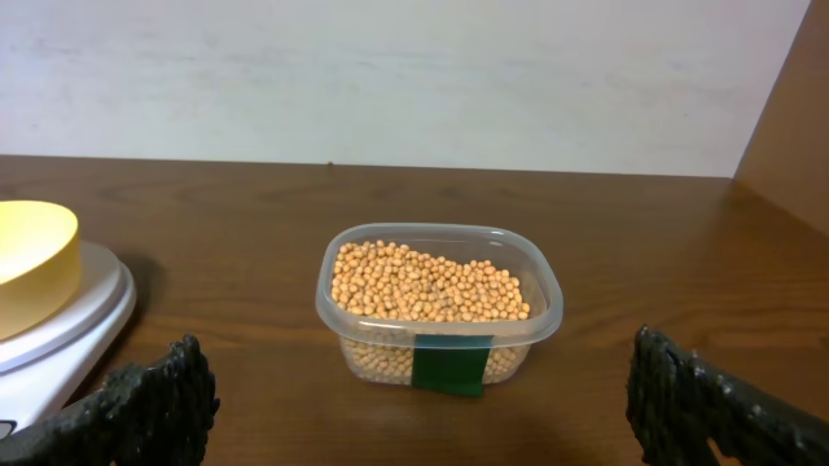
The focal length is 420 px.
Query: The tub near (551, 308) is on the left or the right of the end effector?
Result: Right
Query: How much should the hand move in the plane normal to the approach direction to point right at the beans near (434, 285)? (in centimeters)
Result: Right 1.6 centimeters, down 9.1 centimeters
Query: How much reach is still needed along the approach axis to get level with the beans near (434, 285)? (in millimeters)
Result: 188 millimeters
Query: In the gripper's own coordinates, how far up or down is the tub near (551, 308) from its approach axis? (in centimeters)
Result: Down 7.9 centimeters
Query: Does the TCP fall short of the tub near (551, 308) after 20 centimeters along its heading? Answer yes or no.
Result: No
